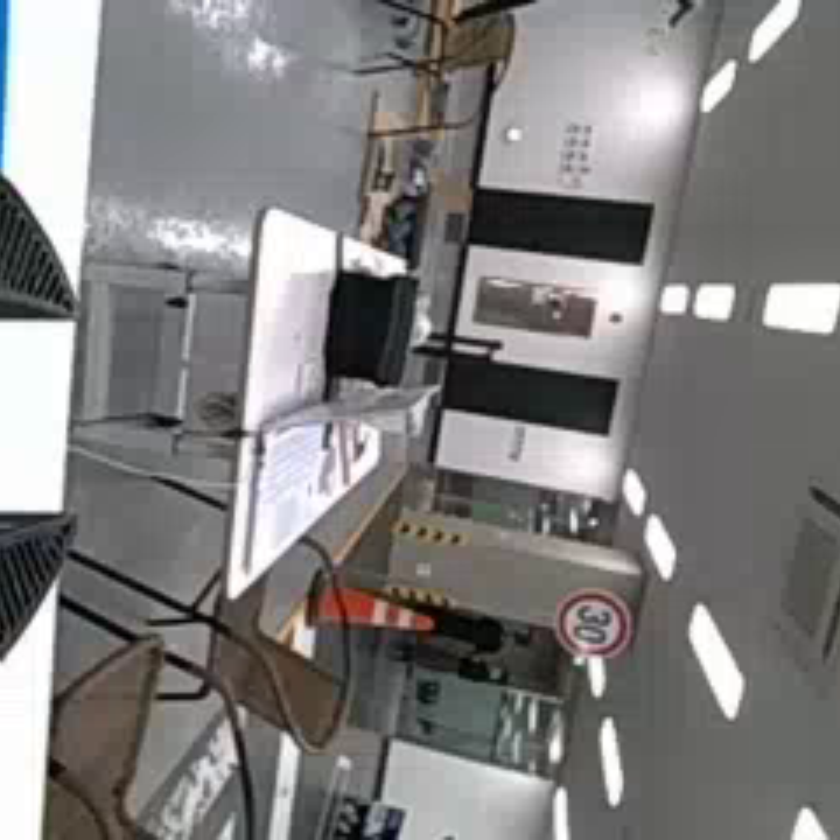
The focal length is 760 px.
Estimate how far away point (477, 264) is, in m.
8.98
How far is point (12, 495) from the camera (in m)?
0.52
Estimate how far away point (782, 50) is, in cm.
571.9
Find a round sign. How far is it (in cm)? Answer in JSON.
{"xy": [593, 617], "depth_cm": 496.9}
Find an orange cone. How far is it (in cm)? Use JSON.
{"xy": [372, 610], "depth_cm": 498.8}
